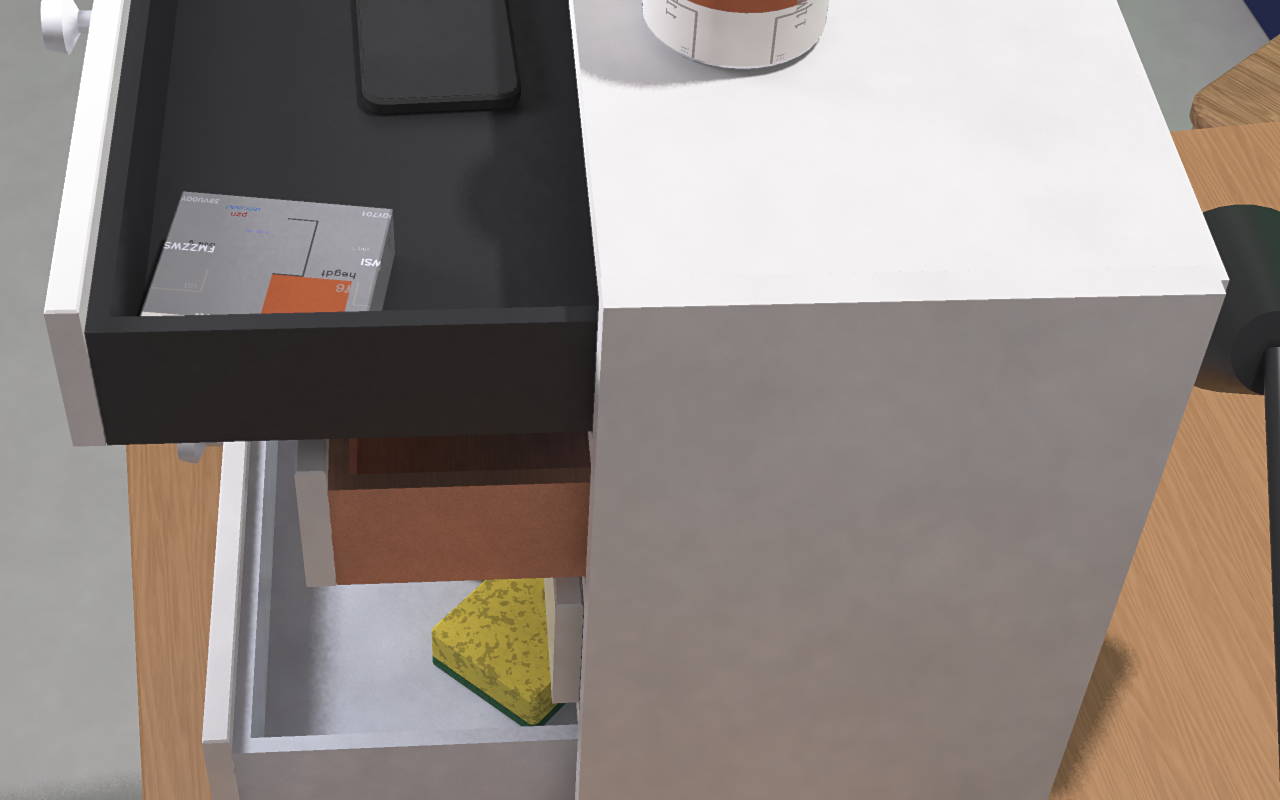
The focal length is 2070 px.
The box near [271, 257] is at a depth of 81.3 centimeters.
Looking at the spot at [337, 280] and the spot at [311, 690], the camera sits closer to the spot at [337, 280].
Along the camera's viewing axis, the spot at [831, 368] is 74.7 centimeters out.
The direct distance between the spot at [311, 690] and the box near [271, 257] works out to 29.4 centimeters.
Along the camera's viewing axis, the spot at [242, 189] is 87.8 centimeters out.
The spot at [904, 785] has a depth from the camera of 95.5 centimeters.
